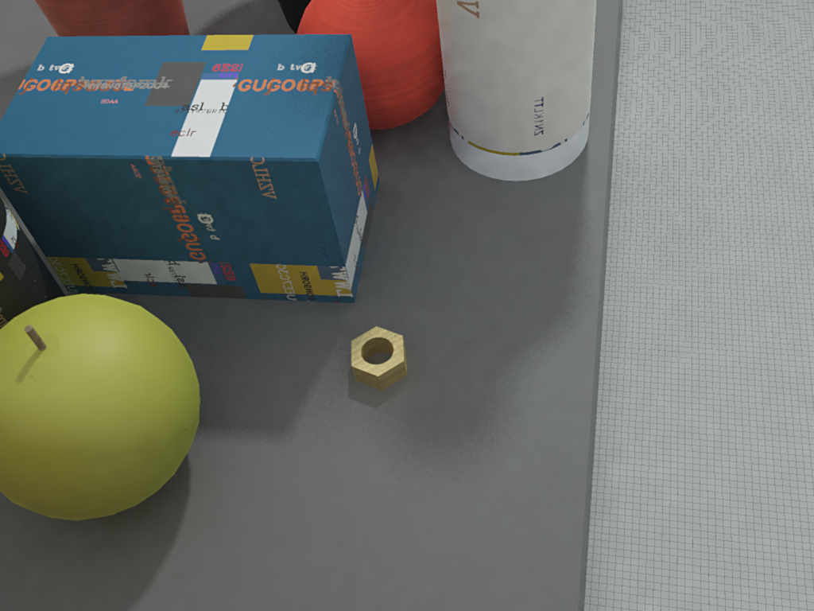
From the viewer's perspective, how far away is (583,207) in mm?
389

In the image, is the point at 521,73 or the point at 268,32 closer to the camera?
the point at 521,73

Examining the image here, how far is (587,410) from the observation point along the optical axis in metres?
0.332

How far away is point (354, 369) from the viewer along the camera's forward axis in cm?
34.3

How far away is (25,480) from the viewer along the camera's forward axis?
0.284 meters

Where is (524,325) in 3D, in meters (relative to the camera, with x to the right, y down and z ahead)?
(0.045, 0.008, 0.357)

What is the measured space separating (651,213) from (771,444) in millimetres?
373

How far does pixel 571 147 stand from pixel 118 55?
0.186 metres

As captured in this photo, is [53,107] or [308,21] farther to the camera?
[308,21]

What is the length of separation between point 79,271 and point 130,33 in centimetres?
12.5

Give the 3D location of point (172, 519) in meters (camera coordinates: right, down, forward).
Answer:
(-0.081, 0.074, 0.324)

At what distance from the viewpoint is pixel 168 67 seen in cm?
34.7

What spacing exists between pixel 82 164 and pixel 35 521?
0.126 metres

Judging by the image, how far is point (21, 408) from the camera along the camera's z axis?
28.0 cm

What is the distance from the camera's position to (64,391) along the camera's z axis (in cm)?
28.0

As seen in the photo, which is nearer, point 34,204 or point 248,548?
point 248,548

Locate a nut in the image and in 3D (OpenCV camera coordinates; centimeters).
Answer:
(372, 347), at (-1.3, 1.6, 35.3)

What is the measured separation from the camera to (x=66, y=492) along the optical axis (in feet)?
0.939
